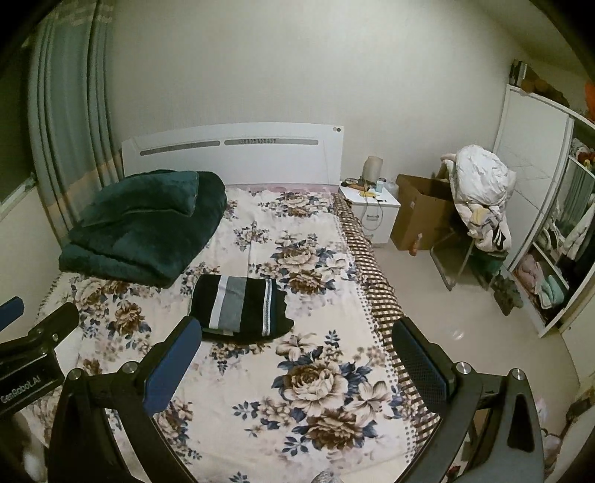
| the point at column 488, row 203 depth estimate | 1137 mm |
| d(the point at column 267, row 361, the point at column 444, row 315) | 1335 mm |
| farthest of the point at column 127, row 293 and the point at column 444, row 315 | the point at column 444, row 315 |
